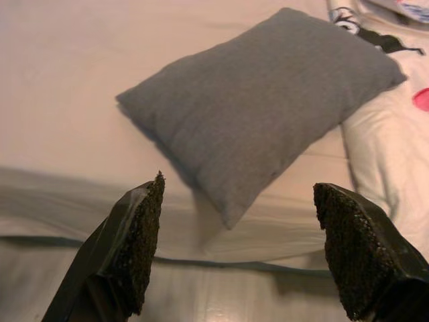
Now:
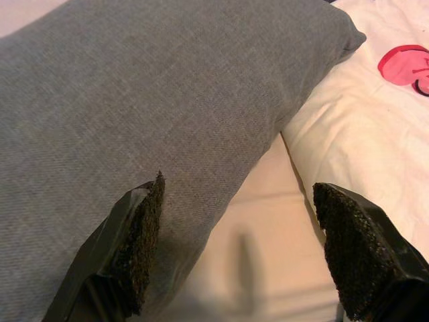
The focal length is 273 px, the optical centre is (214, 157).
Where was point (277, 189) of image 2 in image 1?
[332, 153]
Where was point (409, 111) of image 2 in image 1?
[424, 125]
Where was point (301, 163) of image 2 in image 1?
[350, 142]
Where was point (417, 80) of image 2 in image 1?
out of view
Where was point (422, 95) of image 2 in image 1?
out of view
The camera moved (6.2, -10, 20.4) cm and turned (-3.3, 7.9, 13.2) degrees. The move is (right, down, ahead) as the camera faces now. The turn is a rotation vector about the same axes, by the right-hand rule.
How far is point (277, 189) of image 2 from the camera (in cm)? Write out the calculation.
In image 1: (332, 153)
Lens distortion: small
Corrected for the turn = (332, 153) rotated by (3.3, -7.9, -13.2) degrees = (285, 116)
Parallax in y = 116 − 189 = -73 px
Pixels from centre = 116 − 157 = -41 px
Depth = (focal length × move down − pixels from centre × move ahead) ÷ parallax = (273 × (-10) − (-41) × 20.4) ÷ (-73) = (-2730 − (-836.4)) ÷ (-73) = -1893.6 ÷ (-73) = 25.9 cm
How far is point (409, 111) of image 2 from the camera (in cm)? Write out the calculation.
In image 1: (424, 125)
Lens distortion: small
Corrected for the turn = (424, 125) rotated by (3.3, -7.9, -13.2) degrees = (359, 73)
Parallax in x = 359 − 409 = -50 px
Pixels from centre = 359 − 214 = 145 px
Depth = (focal length × move right − pixels from centre × move ahead) ÷ parallax = (273 × 6.2 − 145 × 20.4) ÷ (-50) = (1692.6 − 2958) ÷ (-50) = -1265.4 ÷ (-50) = 25.3 cm
